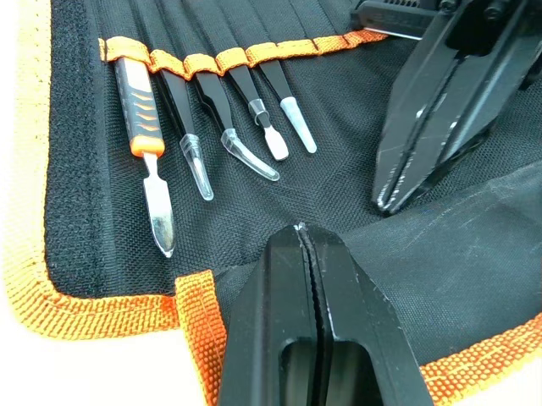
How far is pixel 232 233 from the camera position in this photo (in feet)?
0.329

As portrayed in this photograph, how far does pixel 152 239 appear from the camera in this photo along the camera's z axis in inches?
3.81

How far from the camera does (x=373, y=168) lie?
11.6 cm

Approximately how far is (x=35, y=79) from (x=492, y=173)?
15.8 centimetres

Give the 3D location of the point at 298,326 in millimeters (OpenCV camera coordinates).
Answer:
(5, 22, 59)

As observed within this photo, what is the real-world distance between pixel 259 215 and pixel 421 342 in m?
0.057

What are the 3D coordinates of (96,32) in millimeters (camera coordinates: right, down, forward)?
(-65, -63, 123)

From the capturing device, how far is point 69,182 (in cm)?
9.5

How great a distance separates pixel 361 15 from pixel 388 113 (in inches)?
2.76

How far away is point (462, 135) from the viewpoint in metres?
0.094

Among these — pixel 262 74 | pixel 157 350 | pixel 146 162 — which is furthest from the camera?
pixel 262 74

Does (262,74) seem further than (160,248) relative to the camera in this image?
Yes

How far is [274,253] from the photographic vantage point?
0.250 ft

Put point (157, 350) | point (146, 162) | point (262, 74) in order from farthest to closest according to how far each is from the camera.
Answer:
point (262, 74), point (146, 162), point (157, 350)

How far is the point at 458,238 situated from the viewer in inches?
3.99

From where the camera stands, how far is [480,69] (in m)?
0.096

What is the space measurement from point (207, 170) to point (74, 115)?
0.045 metres

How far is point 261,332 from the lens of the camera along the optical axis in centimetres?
5.8

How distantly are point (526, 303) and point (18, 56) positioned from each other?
0.173 m

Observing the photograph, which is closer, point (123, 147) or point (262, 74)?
point (123, 147)

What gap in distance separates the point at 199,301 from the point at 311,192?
51 mm

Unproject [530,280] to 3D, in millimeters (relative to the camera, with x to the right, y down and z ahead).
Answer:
(76, 23, 96)

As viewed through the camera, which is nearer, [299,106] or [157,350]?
[157,350]
